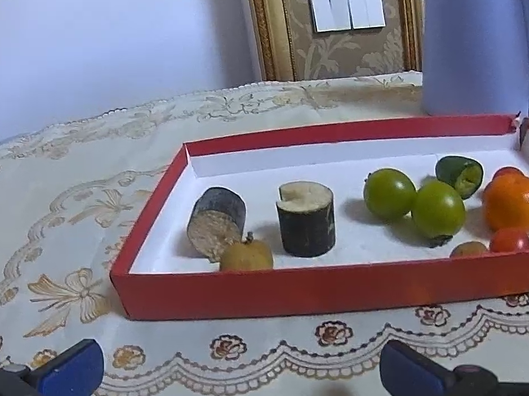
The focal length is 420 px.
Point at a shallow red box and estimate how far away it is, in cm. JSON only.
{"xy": [367, 288], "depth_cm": 19.6}
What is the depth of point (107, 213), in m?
0.350
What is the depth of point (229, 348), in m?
0.205
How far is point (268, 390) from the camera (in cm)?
18.0
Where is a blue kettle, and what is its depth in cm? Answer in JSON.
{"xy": [488, 21], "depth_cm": 32.9}
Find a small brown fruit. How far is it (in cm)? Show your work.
Location: (247, 255)
Endpoints: (221, 256), (272, 253)
Size in the image = √((272 − 221)² + (256 − 253)²) = 51 px
Physical size ≈ 2.7 cm
Distance = focal length × physical size ÷ size in the image = 420 × 2.7 ÷ 51 = 22.2 cm
